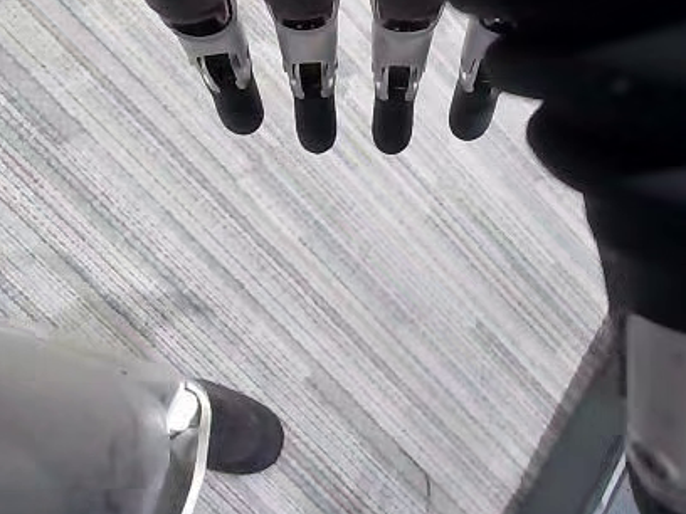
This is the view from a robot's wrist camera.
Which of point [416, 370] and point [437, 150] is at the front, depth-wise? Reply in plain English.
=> Of point [416, 370] and point [437, 150], the shallower in depth is point [416, 370].
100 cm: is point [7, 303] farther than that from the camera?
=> no
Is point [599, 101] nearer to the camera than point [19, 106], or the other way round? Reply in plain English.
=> Of the two, point [19, 106] and point [599, 101], the one nearest the camera is point [599, 101].
